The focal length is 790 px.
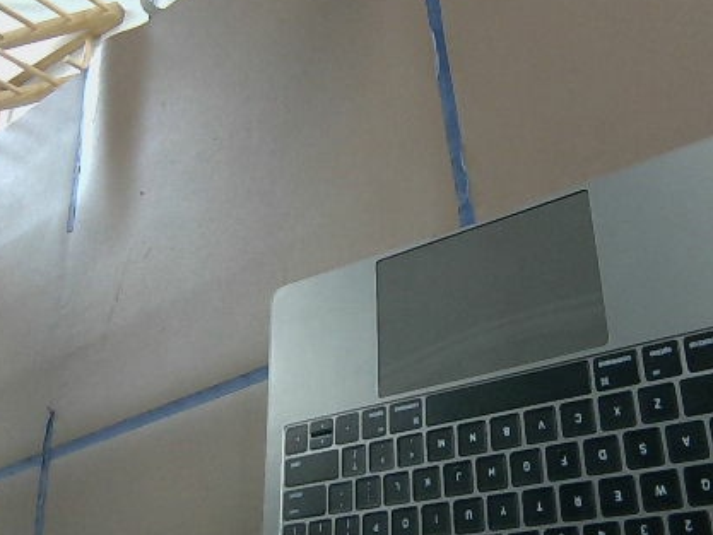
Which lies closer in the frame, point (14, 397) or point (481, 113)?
point (481, 113)

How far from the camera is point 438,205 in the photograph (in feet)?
1.552

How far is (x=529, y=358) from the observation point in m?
0.390

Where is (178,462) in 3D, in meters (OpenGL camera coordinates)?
(-0.120, -0.132, -0.540)

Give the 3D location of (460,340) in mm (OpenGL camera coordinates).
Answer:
(56, -39, -420)

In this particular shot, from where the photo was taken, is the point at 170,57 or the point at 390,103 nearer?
the point at 390,103

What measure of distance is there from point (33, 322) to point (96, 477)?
197 mm

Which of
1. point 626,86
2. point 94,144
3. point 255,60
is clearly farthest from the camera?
point 94,144

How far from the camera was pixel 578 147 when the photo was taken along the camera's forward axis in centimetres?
42.5

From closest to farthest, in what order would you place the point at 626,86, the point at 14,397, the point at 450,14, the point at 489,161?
the point at 626,86 < the point at 489,161 < the point at 450,14 < the point at 14,397

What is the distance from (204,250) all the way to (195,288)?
30 mm

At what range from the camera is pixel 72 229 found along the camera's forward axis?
74.0cm

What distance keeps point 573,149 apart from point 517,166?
0.034 meters

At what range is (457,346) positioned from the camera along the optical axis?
0.420m

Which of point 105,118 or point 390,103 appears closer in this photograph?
point 390,103

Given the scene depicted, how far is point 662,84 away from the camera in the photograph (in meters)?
0.405

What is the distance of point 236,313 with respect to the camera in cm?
55.6

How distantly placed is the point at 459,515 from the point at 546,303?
11.5cm

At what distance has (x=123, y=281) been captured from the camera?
2.161 ft

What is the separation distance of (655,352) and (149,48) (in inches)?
22.98

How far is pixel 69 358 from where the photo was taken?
0.671 m

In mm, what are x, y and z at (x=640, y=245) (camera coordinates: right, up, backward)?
(137, 11, -373)

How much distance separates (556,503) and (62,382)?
45.4 centimetres
